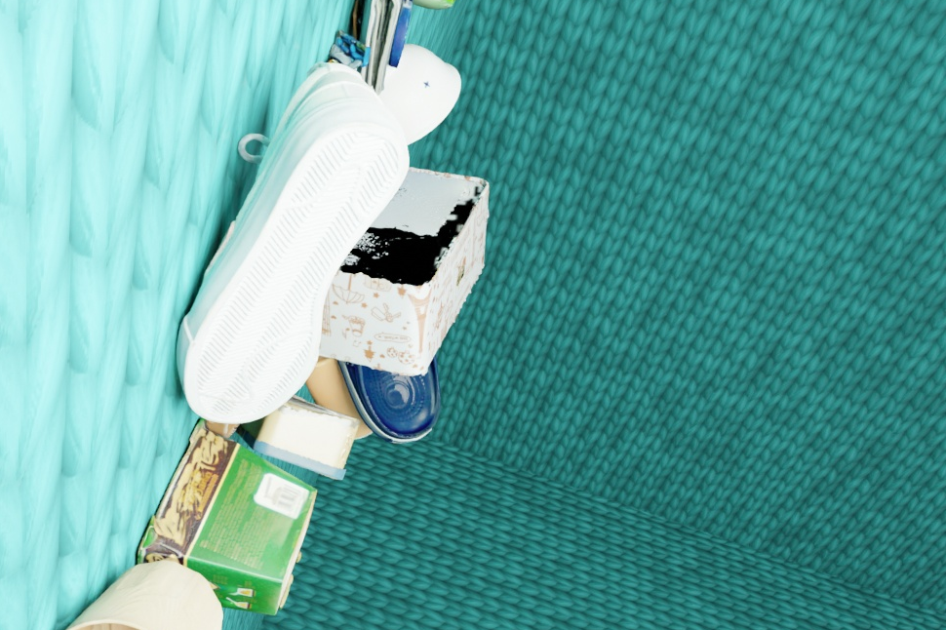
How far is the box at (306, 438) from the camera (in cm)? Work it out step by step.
Edge pixels: (239, 426), (346, 463)
Real span parallel to the image plane ~ 10.4 cm
Span in the image = sqrt((346 - 239)**2 + (463 - 426)**2) = 113 px
Focal length ~ 890 px
Distance = focal length * real span / span in the image = 890 * 10.4 / 113 = 81.9 cm
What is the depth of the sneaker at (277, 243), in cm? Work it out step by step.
Edge pixels: (364, 81), (205, 420)
Real span parallel to the image plane ~ 22.3 cm
Span in the image = sqrt((364 - 205)**2 + (420 - 81)**2) = 374 px
Distance = focal length * real span / span in the image = 890 * 22.3 / 374 = 53.1 cm
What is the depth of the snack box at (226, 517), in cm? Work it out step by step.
Edge pixels: (287, 472), (223, 607)
Real span parallel to the image plane ~ 11.4 cm
Span in the image = sqrt((287 - 223)**2 + (607 - 472)**2) = 149 px
Distance = focal length * real span / span in the image = 890 * 11.4 / 149 = 68.1 cm
